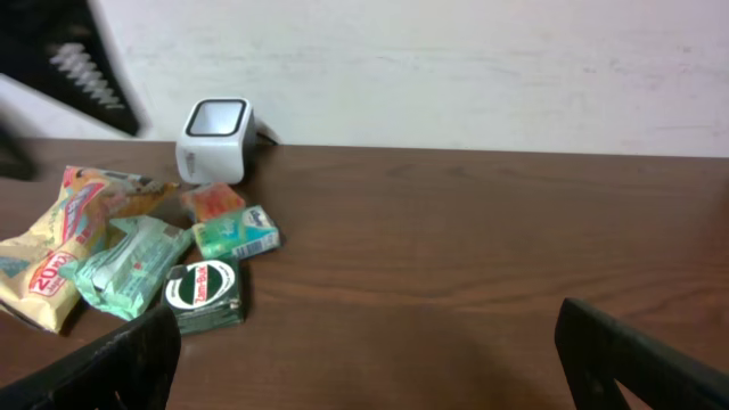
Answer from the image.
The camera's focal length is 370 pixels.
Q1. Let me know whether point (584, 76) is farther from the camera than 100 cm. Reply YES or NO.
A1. NO

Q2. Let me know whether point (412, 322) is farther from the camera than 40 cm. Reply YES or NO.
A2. NO

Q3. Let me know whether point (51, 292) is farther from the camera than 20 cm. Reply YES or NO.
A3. YES

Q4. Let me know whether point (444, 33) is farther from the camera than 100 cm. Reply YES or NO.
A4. NO

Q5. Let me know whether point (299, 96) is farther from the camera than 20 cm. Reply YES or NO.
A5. YES

